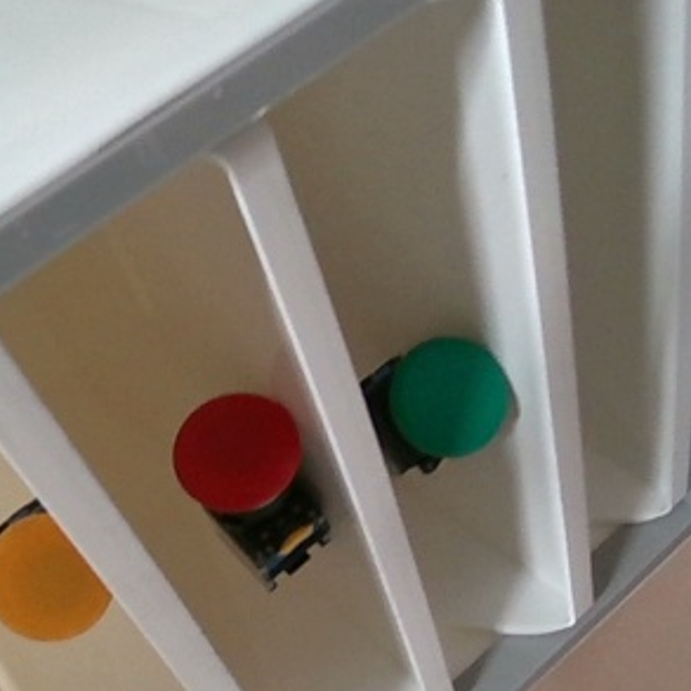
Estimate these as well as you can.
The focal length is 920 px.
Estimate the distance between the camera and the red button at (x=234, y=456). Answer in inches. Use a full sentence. From the viewpoint of this photo, the red button at (x=234, y=456) is 10.8 inches away.
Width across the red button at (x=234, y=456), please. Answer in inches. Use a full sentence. A grasp on the red button at (x=234, y=456) requires a jaw opening of about 1.5 inches.
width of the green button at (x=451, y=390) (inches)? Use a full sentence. The green button at (x=451, y=390) is roughly 1.5 inches across.
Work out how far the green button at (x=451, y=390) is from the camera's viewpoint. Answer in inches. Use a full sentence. From the look of it, the green button at (x=451, y=390) is 11.5 inches from the camera.
